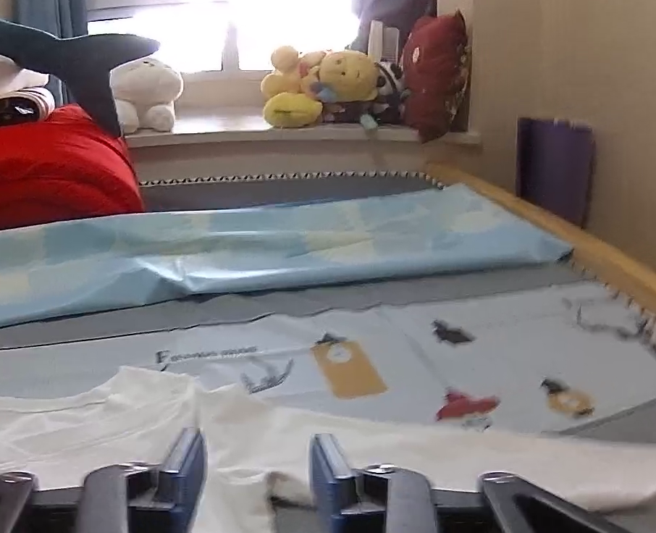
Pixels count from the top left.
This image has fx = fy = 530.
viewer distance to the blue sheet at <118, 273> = 78.3 centimeters
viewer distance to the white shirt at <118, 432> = 49.7 centimeters
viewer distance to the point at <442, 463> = 48.2 centimeters
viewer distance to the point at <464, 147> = 159.7 centimeters
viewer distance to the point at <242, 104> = 185.7 centimeters
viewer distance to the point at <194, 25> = 211.0 centimeters
